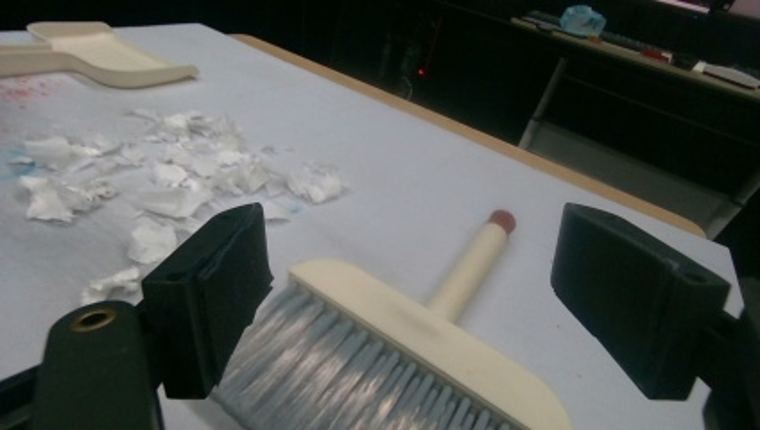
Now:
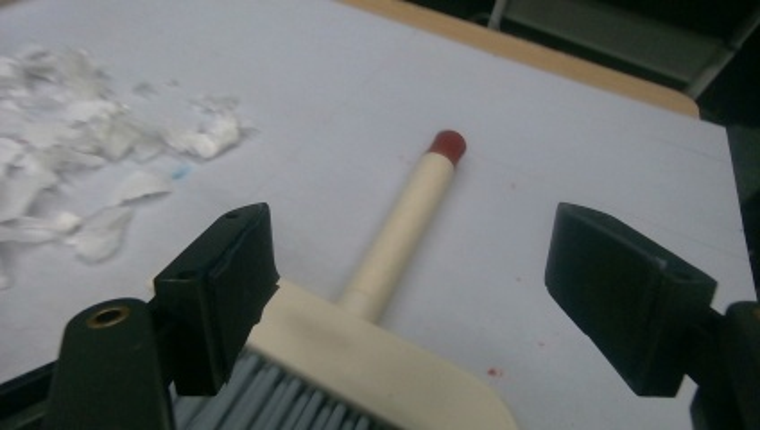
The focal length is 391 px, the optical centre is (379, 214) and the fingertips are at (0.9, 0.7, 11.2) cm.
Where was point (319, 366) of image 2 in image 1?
[414, 343]
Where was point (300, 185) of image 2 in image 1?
[385, 232]
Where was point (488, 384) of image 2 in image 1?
[545, 383]
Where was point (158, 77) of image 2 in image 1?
[279, 144]
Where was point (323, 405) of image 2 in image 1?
[415, 375]
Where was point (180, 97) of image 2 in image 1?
[294, 160]
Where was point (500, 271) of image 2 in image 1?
[544, 317]
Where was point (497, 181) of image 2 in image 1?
[540, 255]
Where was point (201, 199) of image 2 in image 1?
[312, 229]
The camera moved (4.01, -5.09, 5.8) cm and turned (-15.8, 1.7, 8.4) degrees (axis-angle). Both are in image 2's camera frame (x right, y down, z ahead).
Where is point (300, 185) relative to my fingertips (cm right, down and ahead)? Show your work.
In image 1: (385, 232)
Lens distortion: small
Corrected for the turn = (385, 232) rotated by (15.8, -1.7, -8.4) degrees = (368, 123)
Parallax in x = 368 - 300 = 68 px
Pixels from centre = 368 - 379 = -11 px
Depth = (focal length * move right - pixels from centre * move ahead) / parallax = (391 * 4.01 - (-11) * 5.8) / 68 = (1567.91 - (-63.8)) / 68 = 1631.71 / 68 = 24.0 cm
Right of the camera = (x - centre x) * depth / focal length = (300 - 379) * 24.0 / 391 = -4.8 cm
Down from the camera = (y - centre y) * depth / focal length = (185 - 214) * 24.0 / 391 = -1.8 cm
From the fingertips = (right, down, depth) - fingertips = (-4.8, -1.8, 24.0) - (0.9, 0.7, 11.2) = (-5.7, -2.5, 12.8) cm
If I closed now, would that point be between the fingertips? no
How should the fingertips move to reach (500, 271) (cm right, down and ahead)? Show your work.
In image 1: (544, 317)
Lens distortion: small
Corrected for the turn = (544, 317) rotated by (15.8, -1.7, -8.4) degrees = (532, 183)
Parallax in y = 183 - 271 = -88 px
Pixels from centre = 183 - 214 = -31 px
Depth = (focal length * move down - pixels from centre * move ahead) / parallax = (391 * (-5.09) - (-31) * 5.8) / (-88) = (-1990.19 - (-179.8)) / (-88) = -1810.39 / (-88) = 20.6 cm
Right of the camera = (x - centre x) * depth / focal length = (500 - 379) * 20.6 / 391 = 6.4 cm
Down from the camera = (y - centre y) * depth / focal length = (271 - 214) * 20.6 / 391 = 3.0 cm
From the fingertips = (right, down, depth) - fingertips = (6.4, 3.0, 20.6) - (0.9, 0.7, 11.2) = (5.5, 2.3, 9.4) cm
If I closed now, would that point be between the fingertips? no
